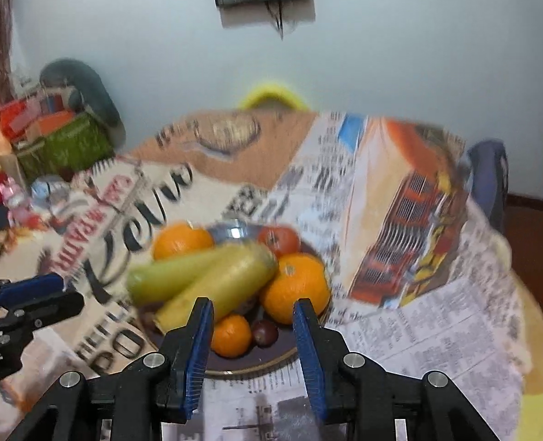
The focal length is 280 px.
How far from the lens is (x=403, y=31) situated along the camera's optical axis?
922 millimetres

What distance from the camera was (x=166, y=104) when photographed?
1337 millimetres

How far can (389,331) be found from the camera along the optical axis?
0.747 ft

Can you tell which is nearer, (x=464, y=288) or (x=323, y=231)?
(x=464, y=288)

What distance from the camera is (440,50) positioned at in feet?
3.024

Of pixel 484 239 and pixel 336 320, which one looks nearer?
pixel 336 320

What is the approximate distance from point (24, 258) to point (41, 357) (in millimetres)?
187

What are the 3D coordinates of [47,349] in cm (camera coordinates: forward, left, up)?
(21.6, 24.7, -13.9)

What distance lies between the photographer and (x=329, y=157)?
458 mm

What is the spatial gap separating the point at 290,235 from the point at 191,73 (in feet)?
4.143

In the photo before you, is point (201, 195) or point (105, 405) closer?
point (105, 405)

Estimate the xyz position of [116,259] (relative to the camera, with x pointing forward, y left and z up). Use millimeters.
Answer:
(327, 201, -48)

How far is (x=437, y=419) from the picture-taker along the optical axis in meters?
0.049

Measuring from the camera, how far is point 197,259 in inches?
9.31

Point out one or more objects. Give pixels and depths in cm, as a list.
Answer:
- blue seat [488,173]: 98.5 cm
- dark plate [259,366]: 19.8 cm
- tomato [279,239]: 27.6 cm

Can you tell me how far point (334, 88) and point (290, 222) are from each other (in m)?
1.037

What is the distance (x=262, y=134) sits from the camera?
547 mm

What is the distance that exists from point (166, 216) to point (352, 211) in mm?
260
